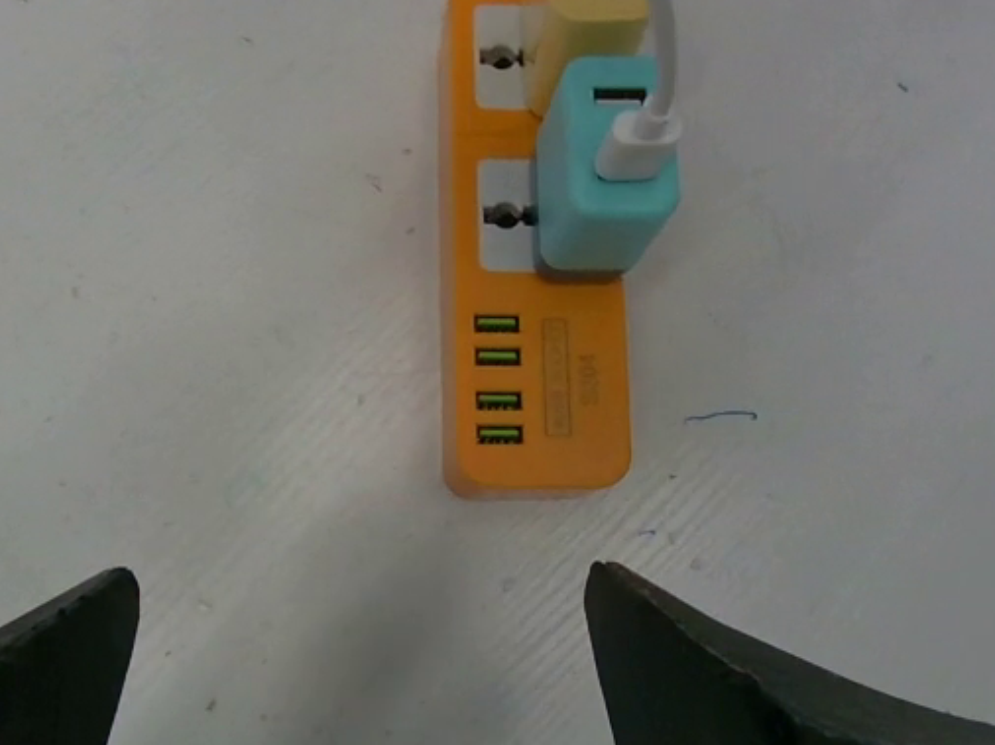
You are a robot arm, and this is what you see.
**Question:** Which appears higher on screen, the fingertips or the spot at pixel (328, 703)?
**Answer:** The fingertips.

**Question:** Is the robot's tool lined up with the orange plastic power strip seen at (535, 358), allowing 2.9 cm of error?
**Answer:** No.

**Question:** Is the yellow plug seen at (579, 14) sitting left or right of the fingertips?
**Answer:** Right.

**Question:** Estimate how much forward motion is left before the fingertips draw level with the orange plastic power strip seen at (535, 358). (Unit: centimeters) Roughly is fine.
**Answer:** Around 8 cm.

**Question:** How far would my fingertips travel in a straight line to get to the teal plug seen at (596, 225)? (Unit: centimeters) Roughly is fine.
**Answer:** Around 10 cm.

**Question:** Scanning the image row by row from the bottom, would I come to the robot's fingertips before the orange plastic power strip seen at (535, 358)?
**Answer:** Yes.

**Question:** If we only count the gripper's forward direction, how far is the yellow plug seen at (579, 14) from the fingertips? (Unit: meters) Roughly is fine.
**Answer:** Around 0.12 m.

